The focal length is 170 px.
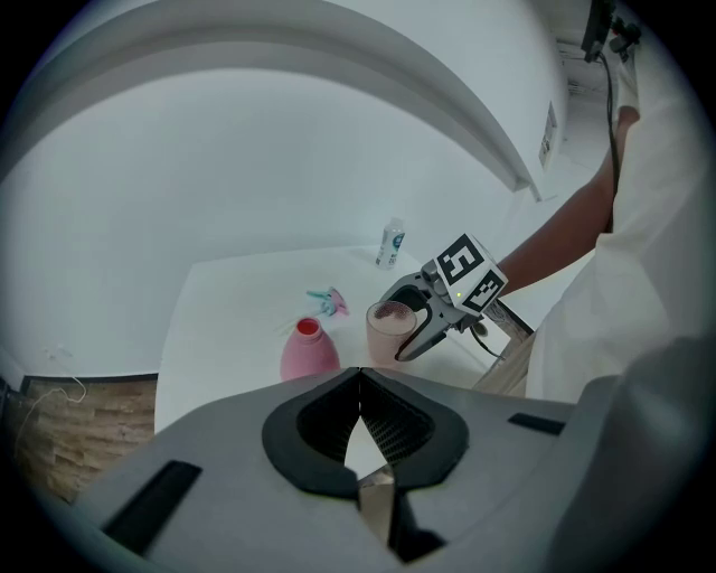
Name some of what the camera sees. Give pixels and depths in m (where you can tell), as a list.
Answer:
- cup (391, 330)
- bottle (308, 349): 0.154 m

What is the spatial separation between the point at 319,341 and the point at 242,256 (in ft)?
1.63

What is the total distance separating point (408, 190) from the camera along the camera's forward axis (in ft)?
2.25

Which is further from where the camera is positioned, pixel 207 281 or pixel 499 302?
pixel 499 302

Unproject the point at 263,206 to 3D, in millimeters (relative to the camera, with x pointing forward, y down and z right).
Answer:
(471, -257, -309)

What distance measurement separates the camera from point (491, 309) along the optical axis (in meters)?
1.89

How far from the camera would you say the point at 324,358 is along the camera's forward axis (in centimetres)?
16.7

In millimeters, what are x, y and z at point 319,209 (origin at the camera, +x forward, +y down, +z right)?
(568, -275, -145)

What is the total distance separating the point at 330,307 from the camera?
36.5cm

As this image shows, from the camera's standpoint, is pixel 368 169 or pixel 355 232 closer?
pixel 368 169

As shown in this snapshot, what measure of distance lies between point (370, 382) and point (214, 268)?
1.836 ft

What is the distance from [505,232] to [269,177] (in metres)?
2.14

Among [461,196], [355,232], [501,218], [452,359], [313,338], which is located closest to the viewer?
[313,338]

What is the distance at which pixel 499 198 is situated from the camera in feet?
3.52

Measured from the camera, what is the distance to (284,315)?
0.34 meters

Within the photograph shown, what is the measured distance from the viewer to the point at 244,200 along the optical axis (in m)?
0.43

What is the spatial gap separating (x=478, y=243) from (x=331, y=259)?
0.46m

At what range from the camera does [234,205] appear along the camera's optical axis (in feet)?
1.39
